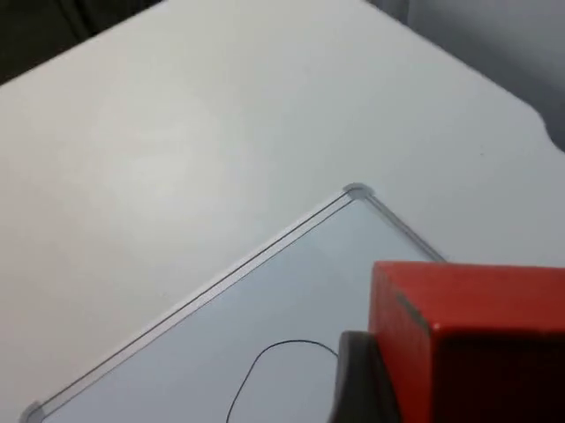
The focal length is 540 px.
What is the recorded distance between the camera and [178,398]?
46.4 centimetres

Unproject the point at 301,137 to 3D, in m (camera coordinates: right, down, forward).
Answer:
(0.023, -0.104, 0.623)

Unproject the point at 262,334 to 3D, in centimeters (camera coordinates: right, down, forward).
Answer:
(-1.7, 9.8, 48.9)

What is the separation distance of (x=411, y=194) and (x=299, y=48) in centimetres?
26.8

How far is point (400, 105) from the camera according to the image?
64.0 cm

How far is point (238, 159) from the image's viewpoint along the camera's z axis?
2.005 ft

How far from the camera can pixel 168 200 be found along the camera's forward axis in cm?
58.6

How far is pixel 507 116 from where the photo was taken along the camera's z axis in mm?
619

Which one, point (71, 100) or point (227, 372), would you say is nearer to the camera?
point (227, 372)

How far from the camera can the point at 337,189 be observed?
58.0 centimetres

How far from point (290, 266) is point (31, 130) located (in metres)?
0.373

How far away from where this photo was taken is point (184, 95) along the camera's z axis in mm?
674

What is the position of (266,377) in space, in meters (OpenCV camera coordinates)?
(-0.013, 0.131, 0.467)

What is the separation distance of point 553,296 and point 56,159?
627mm

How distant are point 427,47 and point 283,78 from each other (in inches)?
7.43

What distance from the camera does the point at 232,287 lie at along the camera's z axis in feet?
1.695

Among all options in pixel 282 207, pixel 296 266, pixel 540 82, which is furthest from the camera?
pixel 540 82

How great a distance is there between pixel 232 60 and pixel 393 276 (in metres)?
0.644

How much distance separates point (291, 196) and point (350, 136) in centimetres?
10.8

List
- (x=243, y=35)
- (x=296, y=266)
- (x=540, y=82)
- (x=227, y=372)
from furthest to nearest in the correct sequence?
(x=243, y=35) → (x=540, y=82) → (x=296, y=266) → (x=227, y=372)

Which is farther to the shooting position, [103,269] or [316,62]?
[316,62]

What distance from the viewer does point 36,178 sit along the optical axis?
2.023 ft

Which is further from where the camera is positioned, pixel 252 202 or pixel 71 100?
pixel 71 100
